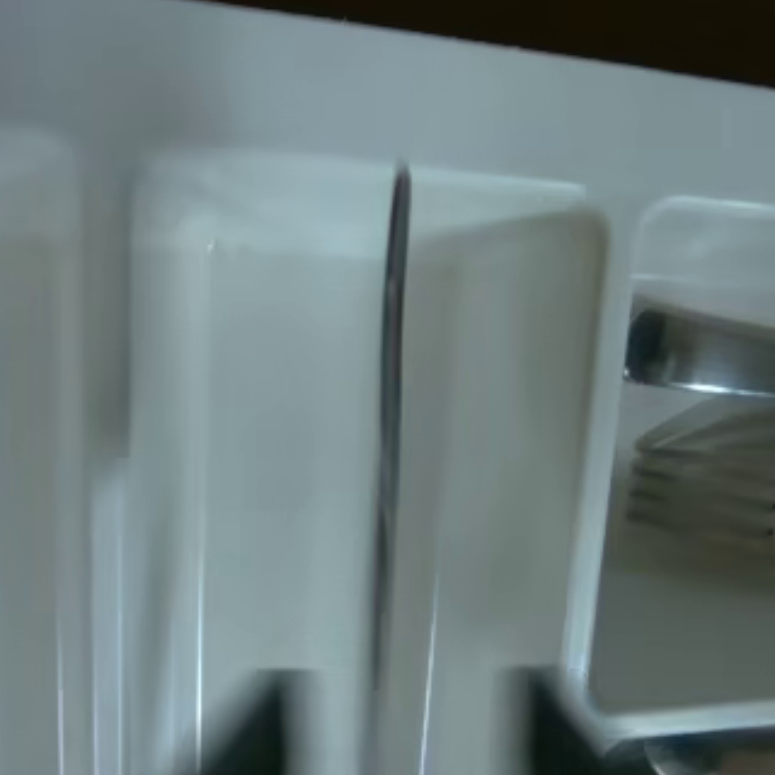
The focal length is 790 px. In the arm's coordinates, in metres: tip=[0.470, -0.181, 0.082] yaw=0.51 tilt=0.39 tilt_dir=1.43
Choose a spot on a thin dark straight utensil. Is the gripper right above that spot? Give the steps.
Thin dark straight utensil: pixel (393, 429)
Going straight down, the gripper lands at: (316, 518)
Offset right in the picture ≈ 0.018 m
Offset up in the picture ≈ 0.021 m
Picture right, in the arm's axes = (cos(yaw), sin(yaw)) = (cos(0.51), sin(0.51)) = (0.873, 0.488)
Picture up, in the arm's axes = (-sin(yaw), cos(yaw)) = (-0.488, 0.873)
Move = offset right * picture right + offset up * picture up = 0.018 * (0.873, 0.488) + 0.021 * (-0.488, 0.873) = (0.005, 0.027) m
New position = tip + move = (0.470, -0.181) + (0.005, 0.027) = (0.475, -0.154) m
Length of the move = sqrt(0.005^2 + 0.027^2) = 0.027 m
Lined up (within 0.02 m)? 0.027 >= 0.02, so no
